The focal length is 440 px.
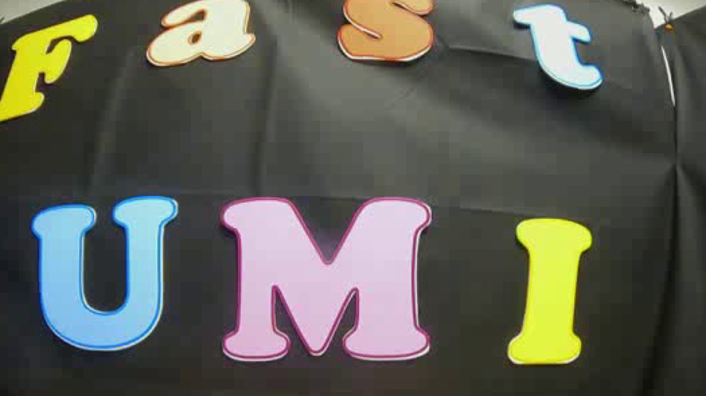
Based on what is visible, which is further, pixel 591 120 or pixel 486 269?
pixel 591 120

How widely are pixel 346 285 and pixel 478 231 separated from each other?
25.0 centimetres

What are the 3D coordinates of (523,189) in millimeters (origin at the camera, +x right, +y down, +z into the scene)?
(304, -29, 759)

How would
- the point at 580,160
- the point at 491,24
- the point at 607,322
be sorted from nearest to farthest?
1. the point at 607,322
2. the point at 580,160
3. the point at 491,24

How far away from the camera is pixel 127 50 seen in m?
0.86

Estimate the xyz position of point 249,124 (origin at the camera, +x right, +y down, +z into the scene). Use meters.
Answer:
(-0.187, -0.164, 0.796)

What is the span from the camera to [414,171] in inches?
30.17

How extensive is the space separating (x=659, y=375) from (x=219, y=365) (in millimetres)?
852

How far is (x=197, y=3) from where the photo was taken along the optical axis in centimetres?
89.5

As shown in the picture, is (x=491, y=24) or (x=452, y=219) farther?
(x=491, y=24)

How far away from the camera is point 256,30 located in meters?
0.86

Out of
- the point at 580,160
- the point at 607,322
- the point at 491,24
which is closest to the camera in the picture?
the point at 607,322

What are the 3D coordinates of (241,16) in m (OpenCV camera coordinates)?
(-0.237, -0.476, 0.879)

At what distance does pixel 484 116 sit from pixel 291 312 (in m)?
0.54

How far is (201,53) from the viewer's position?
85.7cm

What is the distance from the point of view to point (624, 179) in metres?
0.77

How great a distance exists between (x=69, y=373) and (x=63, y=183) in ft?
1.46

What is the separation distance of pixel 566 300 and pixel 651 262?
0.22 m

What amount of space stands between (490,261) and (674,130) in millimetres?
581

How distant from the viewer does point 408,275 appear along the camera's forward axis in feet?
2.35

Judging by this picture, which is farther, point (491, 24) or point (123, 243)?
point (491, 24)

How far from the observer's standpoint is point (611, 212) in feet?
2.46

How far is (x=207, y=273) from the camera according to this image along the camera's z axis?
72.2 cm
